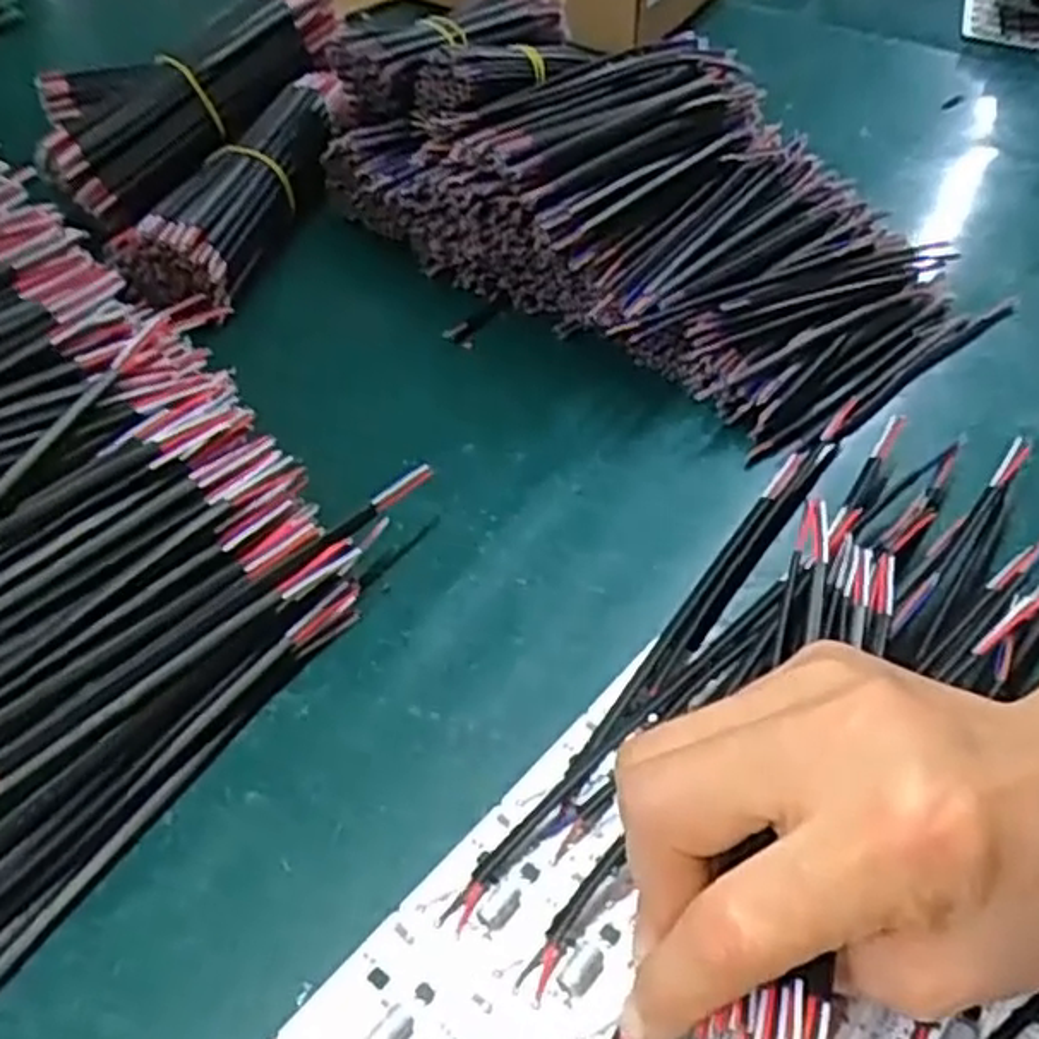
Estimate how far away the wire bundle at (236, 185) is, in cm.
47.4
